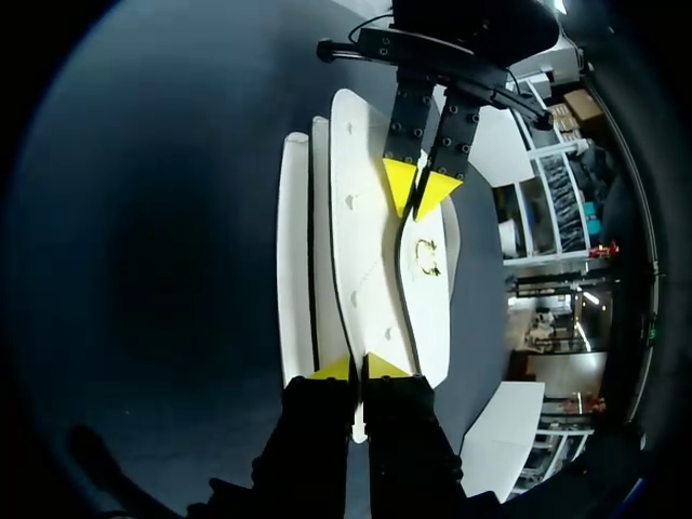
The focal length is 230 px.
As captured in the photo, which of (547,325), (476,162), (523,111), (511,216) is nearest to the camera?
(523,111)

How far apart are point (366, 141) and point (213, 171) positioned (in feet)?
0.32

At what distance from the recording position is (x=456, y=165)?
0.402 ft

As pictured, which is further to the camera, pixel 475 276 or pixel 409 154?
pixel 475 276

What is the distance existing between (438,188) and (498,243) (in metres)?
0.52

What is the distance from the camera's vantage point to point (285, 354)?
132 mm

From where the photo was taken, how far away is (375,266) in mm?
124

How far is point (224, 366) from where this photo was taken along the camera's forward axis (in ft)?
0.35

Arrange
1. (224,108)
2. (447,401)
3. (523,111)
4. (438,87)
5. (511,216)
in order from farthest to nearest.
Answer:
1. (511,216)
2. (438,87)
3. (447,401)
4. (224,108)
5. (523,111)

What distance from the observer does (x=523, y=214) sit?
1983mm

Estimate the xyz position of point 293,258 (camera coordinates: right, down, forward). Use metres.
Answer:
(-0.041, -0.006, 0.142)

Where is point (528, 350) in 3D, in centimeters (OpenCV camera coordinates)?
(284.5, 137.0, 288.0)

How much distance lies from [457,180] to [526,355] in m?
4.20

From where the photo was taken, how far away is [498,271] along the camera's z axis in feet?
1.67

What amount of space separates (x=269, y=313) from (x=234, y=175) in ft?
0.29

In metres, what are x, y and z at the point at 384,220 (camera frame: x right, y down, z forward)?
(0.016, -0.029, 0.135)

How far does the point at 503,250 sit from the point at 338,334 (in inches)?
100.32

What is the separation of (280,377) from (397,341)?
0.255ft

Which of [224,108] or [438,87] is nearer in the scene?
[224,108]

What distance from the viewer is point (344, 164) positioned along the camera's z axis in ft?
0.39

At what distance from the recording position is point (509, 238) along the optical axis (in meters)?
2.04

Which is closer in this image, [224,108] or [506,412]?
[224,108]

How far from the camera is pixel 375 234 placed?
127mm
